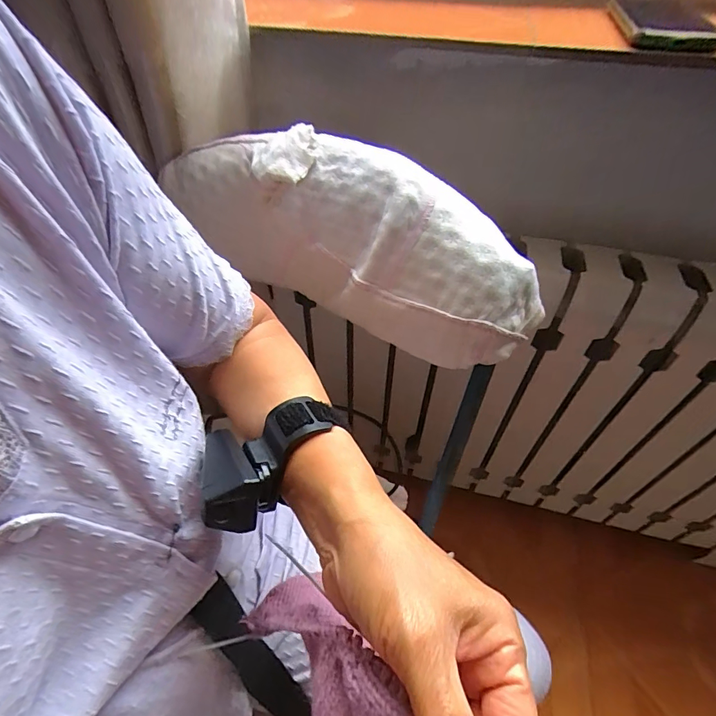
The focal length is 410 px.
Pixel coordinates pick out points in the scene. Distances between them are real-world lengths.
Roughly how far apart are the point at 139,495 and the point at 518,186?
2.393 feet

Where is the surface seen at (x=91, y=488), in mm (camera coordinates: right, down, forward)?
(-135, 66, 209)

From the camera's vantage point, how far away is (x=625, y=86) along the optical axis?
0.458m

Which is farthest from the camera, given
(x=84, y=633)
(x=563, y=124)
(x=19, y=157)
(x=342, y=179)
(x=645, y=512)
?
(x=645, y=512)

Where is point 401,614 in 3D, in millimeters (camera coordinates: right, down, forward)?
(17, 102, 163)

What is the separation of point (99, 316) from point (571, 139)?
0.638m

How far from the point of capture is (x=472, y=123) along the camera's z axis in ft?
1.895

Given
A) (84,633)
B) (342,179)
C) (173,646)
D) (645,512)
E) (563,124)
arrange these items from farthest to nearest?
(645,512)
(563,124)
(342,179)
(173,646)
(84,633)

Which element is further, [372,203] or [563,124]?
[563,124]

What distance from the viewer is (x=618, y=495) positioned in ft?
2.652

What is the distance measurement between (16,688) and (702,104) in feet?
2.476

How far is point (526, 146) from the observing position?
61.8 cm

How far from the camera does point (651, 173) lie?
23.86 inches

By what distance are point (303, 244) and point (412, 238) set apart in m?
0.117

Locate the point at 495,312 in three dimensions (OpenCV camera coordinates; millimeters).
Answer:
(118, -39, 354)

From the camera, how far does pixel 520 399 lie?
684 mm

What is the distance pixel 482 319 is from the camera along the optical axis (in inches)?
14.05

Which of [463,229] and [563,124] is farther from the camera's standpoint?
[563,124]

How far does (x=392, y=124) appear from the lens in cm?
65.5

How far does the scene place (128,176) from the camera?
0.211 meters

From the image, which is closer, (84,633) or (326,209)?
(84,633)

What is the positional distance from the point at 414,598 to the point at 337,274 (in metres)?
0.312

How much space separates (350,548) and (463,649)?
60mm
